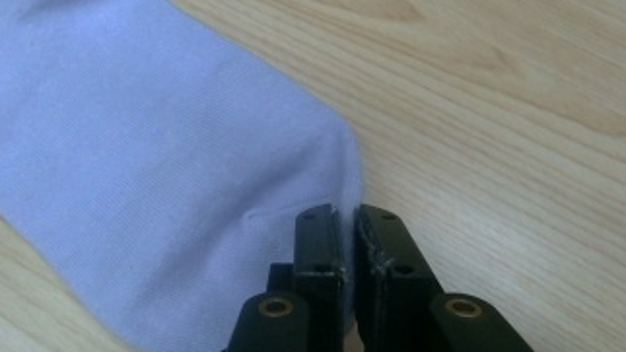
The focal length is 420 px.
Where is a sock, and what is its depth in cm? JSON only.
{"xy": [139, 142], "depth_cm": 11.3}
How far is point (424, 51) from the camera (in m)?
0.144
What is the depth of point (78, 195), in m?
0.122
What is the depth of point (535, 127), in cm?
14.1
